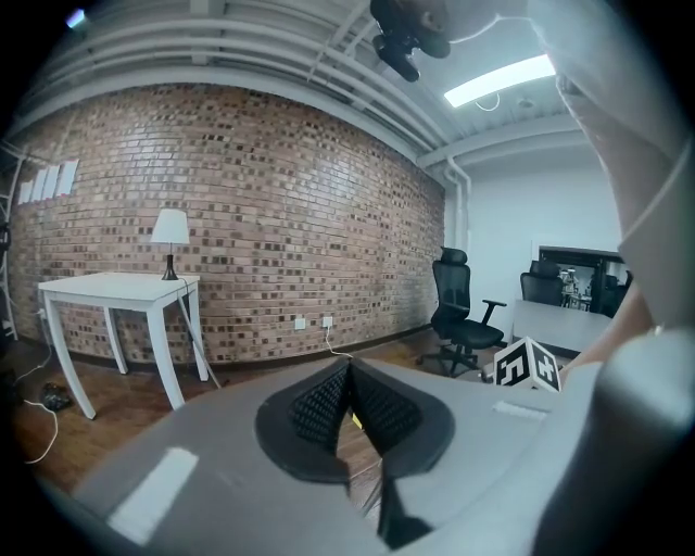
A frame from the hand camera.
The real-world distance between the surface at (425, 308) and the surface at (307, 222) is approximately 203.5 centimetres.
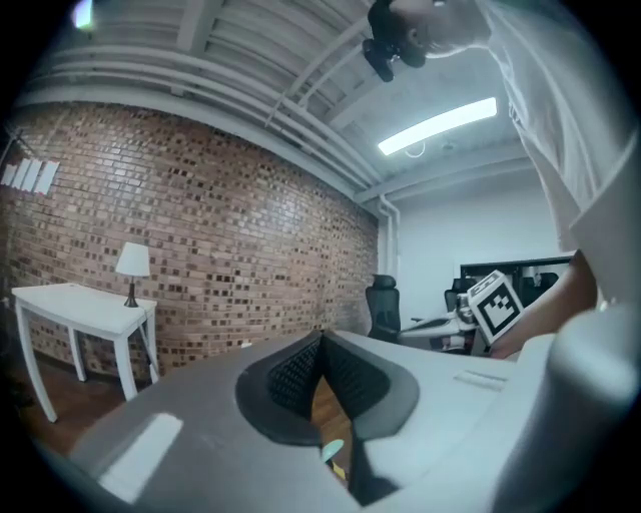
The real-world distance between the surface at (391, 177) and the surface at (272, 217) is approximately 232.5 centimetres.
